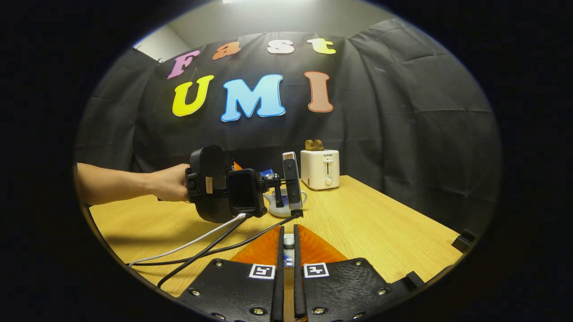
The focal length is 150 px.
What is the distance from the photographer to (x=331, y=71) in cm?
70.8

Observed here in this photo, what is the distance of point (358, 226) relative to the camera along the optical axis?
0.247 m

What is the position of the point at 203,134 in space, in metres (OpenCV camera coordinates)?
(-0.471, -0.191, 0.694)

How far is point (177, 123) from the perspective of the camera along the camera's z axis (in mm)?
654

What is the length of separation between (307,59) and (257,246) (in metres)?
1.055

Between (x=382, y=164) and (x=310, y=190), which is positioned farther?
(x=382, y=164)

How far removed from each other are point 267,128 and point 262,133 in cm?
4.3

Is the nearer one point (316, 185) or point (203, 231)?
point (203, 231)

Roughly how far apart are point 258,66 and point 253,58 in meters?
0.105

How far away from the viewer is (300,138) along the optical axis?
0.747 meters

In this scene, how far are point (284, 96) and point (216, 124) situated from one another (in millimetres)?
409

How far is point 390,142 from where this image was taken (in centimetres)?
60.7

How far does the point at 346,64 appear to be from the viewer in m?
0.696

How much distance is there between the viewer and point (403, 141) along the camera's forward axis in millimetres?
540

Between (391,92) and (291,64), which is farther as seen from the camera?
(291,64)

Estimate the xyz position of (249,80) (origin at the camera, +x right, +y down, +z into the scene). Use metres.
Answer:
(-0.221, -0.556, 0.673)

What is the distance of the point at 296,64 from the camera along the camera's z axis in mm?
684

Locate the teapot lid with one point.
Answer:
(288, 242)
